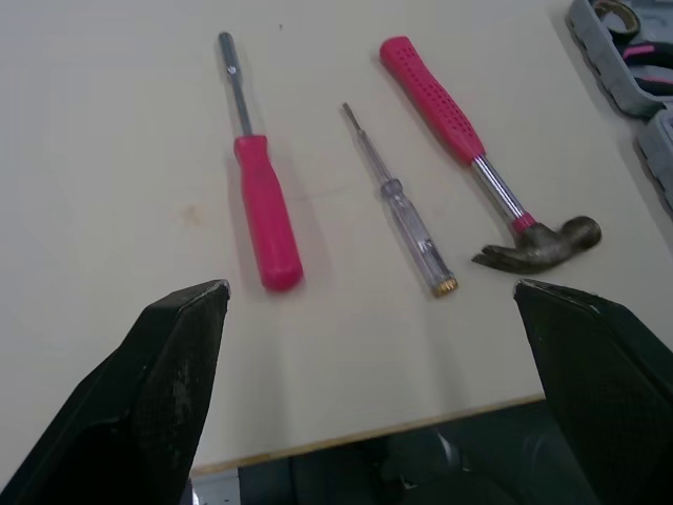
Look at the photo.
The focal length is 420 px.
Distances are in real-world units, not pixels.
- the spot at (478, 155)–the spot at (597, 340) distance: 19.5 centimeters
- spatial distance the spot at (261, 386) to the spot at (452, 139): 17.7 centimeters
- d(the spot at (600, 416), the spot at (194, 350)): 7.4 centimeters
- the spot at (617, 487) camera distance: 6.7 centimeters
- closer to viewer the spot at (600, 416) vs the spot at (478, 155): the spot at (600, 416)
